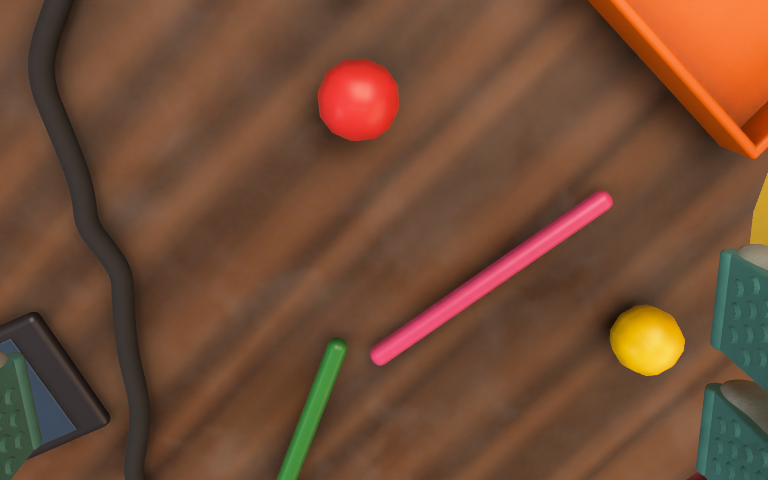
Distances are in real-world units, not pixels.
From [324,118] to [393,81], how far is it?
0.105ft

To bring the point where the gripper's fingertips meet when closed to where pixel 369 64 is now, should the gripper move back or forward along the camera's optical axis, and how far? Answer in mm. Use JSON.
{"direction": "forward", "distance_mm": 158}

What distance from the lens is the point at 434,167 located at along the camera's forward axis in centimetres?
32.8

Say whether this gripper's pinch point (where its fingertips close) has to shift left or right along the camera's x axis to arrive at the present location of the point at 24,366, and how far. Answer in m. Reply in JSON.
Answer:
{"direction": "left", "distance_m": 0.060}

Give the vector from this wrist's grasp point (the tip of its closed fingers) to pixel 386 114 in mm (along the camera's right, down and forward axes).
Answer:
(3, -75, 158)

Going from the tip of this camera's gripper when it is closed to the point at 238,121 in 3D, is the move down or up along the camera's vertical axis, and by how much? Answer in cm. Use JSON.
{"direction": "up", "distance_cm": 7.7}

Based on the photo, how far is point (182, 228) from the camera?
12.75 inches

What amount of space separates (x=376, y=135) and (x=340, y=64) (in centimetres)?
3.2

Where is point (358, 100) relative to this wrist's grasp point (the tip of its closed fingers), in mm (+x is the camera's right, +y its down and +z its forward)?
(-8, -80, 151)

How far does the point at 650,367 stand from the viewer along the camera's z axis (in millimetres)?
342

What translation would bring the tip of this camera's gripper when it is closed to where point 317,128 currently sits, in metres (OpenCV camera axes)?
(-0.028, -0.074, 0.187)

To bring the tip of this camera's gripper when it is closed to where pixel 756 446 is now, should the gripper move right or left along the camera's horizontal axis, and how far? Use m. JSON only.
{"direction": "right", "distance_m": 0.062}

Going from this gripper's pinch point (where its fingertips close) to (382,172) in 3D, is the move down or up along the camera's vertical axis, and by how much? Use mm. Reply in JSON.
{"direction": "up", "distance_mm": 56}

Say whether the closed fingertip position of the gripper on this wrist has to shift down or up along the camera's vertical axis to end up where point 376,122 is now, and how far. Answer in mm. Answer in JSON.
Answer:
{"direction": "up", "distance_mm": 72}

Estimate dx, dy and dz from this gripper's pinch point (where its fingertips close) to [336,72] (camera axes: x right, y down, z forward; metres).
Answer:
(-0.017, -0.092, 0.156)

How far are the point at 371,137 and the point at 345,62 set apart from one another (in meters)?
0.03

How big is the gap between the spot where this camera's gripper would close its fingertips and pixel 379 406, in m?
0.25

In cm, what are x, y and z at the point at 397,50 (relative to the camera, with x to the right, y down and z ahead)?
(0.6, -8.2, 30.7)

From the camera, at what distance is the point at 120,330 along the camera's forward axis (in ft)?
1.07

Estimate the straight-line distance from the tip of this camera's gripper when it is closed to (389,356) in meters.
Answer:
0.22
